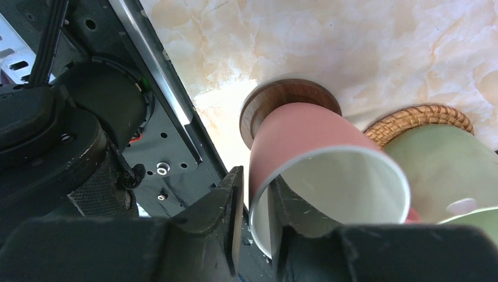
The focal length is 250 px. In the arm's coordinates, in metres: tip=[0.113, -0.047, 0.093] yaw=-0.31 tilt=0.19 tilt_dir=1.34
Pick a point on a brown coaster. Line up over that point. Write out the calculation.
Brown coaster: at (286, 91)
Spot straight below the gripper: (254, 103)
Offset right in the picture ~ 0.024 m
Offset up in the picture ~ 0.013 m
Picture right, in the arm's axes = (cos(yaw), sin(yaw)) = (cos(-0.31), sin(-0.31)) = (0.952, -0.305)
Picture up, in the arm's axes = (-sin(yaw), cos(yaw)) = (0.305, 0.952)
Move = offset right * picture right + offset up * picture up = 0.024 * (0.952, -0.305) + 0.013 * (0.305, 0.952) = (0.027, 0.005) m
Target = tip + move = (0.113, -0.047) + (0.027, 0.005) = (0.140, -0.042) m
Length of the move = sqrt(0.027**2 + 0.005**2) = 0.027 m
Lined up to begin with (within 0.02 m)? 0.027 >= 0.02, so no
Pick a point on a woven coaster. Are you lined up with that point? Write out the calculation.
Woven coaster: at (410, 117)
Spot straight below the gripper: (254, 103)
Offset right in the picture ~ 0.132 m
Offset up in the picture ~ -0.010 m
Picture right, in the arm's axes = (cos(yaw), sin(yaw)) = (cos(-0.31), sin(-0.31)) = (0.952, -0.305)
Picture up, in the arm's axes = (-sin(yaw), cos(yaw)) = (0.305, 0.952)
Move = offset right * picture right + offset up * picture up = 0.132 * (0.952, -0.305) + (-0.010) * (0.305, 0.952) = (0.123, -0.050) m
Target = tip + move = (0.113, -0.047) + (0.123, -0.050) = (0.236, -0.097) m
Length of the move = sqrt(0.123**2 + (-0.050)**2) = 0.133 m
Lined up (within 0.02 m)? 0.133 >= 0.02, so no
